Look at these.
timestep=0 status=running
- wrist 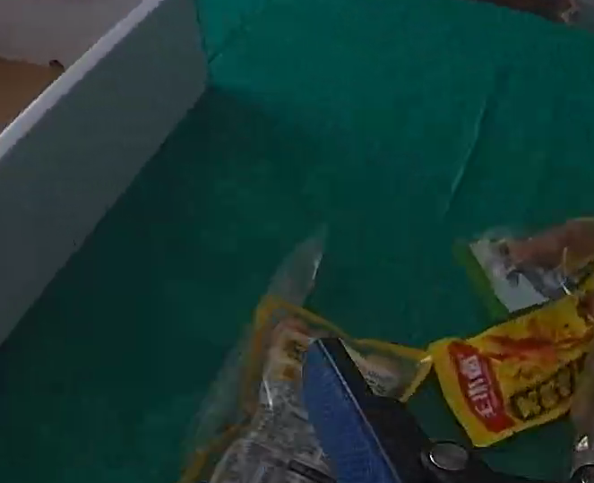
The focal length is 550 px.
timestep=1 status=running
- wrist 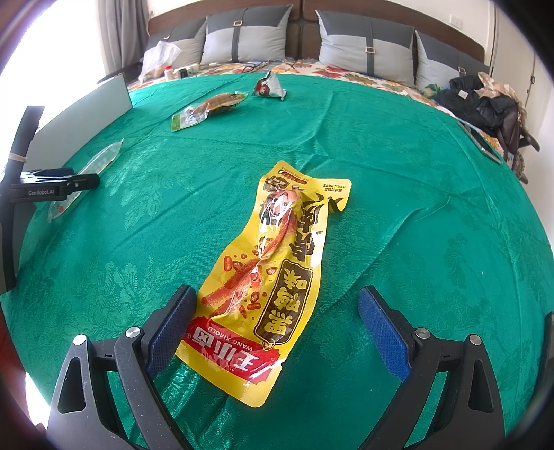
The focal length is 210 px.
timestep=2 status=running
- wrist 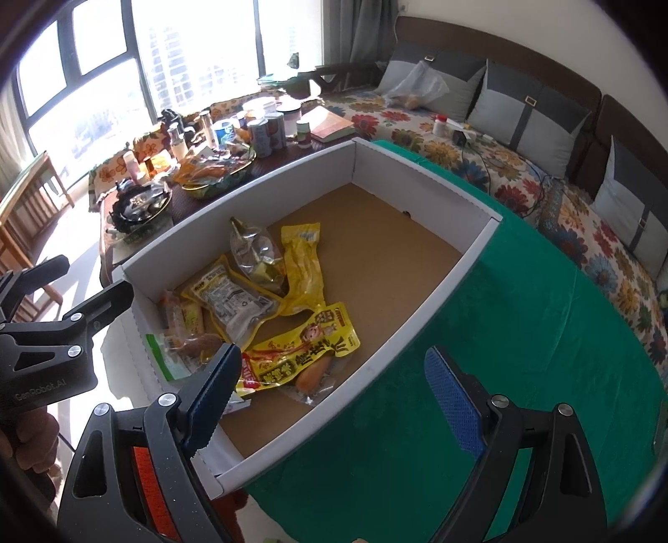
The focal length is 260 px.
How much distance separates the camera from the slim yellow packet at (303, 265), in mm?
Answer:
373 millimetres
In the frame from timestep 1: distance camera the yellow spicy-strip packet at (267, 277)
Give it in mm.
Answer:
107 millimetres
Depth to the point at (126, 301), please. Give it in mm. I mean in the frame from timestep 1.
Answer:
111 millimetres
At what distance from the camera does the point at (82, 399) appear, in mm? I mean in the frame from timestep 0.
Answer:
272 millimetres
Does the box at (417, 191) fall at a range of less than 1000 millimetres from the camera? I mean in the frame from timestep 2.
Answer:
yes
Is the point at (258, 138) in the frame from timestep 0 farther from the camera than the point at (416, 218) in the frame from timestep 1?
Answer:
yes
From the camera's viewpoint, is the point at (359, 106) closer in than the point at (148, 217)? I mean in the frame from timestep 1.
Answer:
no
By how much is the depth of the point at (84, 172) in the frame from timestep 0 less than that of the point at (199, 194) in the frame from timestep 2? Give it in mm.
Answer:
275 millimetres
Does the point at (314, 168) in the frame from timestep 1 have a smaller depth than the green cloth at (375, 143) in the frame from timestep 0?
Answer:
yes
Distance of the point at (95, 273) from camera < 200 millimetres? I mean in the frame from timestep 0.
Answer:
no
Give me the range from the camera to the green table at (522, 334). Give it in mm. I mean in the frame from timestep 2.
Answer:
316 millimetres
